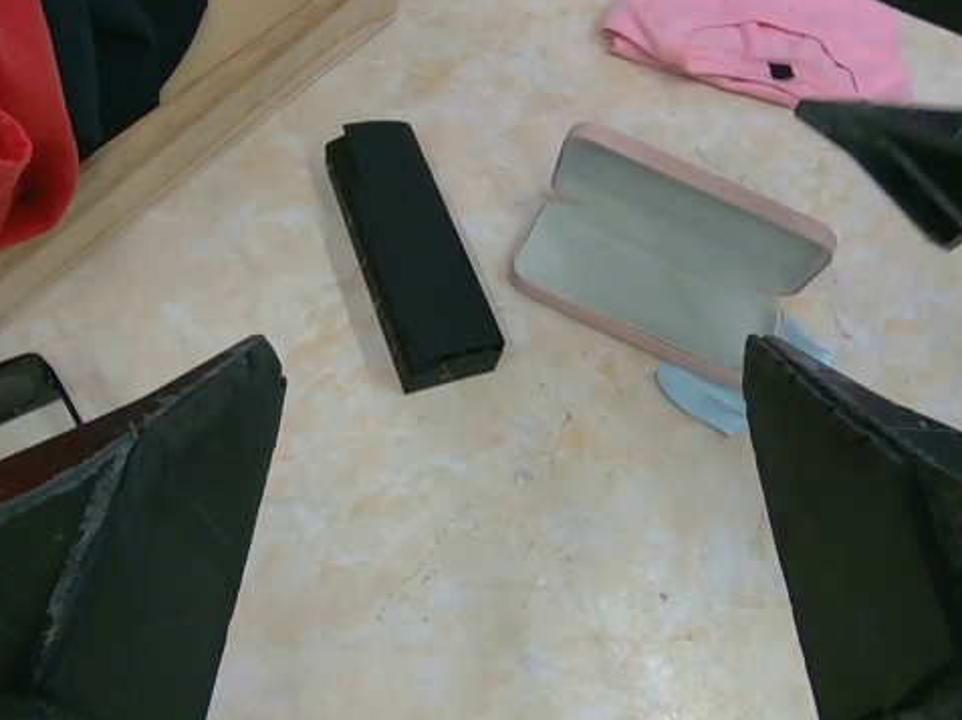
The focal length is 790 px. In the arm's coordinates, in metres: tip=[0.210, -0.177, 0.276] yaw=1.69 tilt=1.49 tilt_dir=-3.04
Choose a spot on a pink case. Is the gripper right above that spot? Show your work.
Pink case: pixel (652, 249)
Where the gripper would land: (410, 625)
Gap right in the picture ≈ 0.137 m
Gap up in the picture ≈ 0.224 m
Picture right, in the arm's axes = (cos(yaw), sin(yaw)) = (cos(1.69), sin(1.69)) = (-0.119, 0.993)
Picture up, in the arm's axes = (-sin(yaw), cos(yaw)) = (-0.993, -0.119)
Move = gap right × picture right + gap up × picture up = 0.137 × (-0.119, 0.993) + 0.224 × (-0.993, -0.119) = (-0.239, 0.109) m
Target = tip + move = (0.210, -0.177) + (-0.239, 0.109) = (-0.029, -0.068) m
Length of the move = √((-0.239)² + 0.109²) = 0.263 m
Lined up (within 0.02 m)? 0.263 ≥ 0.02, so no
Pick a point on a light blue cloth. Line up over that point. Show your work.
Light blue cloth: pixel (706, 400)
Where the gripper would land: (410, 625)
Gap right in the picture ≈ 0.161 m
Gap up in the picture ≈ 0.125 m
Picture right, in the arm's axes = (cos(yaw), sin(yaw)) = (cos(1.69), sin(1.69)) = (-0.119, 0.993)
Picture up, in the arm's axes = (-sin(yaw), cos(yaw)) = (-0.993, -0.119)
Move = gap right × picture right + gap up × picture up = 0.161 × (-0.119, 0.993) + 0.125 × (-0.993, -0.119) = (-0.143, 0.145) m
Target = tip + move = (0.210, -0.177) + (-0.143, 0.145) = (0.067, -0.032) m
Length of the move = √((-0.143)² + 0.145²) = 0.204 m
Lined up before the move (within 0.02 m)? 0.204 ≥ 0.02, so no
